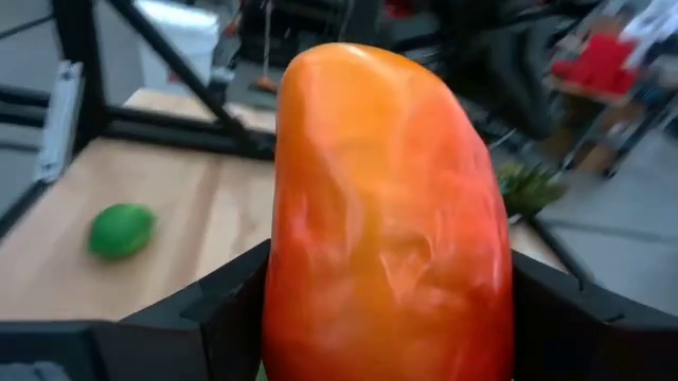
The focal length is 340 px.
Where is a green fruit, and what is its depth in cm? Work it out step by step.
Pixel: (121, 232)
Edges: (121, 204), (121, 257)
Size in pixels = 257 - 204 = 53 px
Physical size ≈ 5.3 cm
Distance from the camera = focal length × physical size / size in pixels = 340 × 5.3 / 53 = 34.0 cm
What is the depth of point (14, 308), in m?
0.287
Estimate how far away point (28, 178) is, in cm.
40.0
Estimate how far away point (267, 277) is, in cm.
8.5
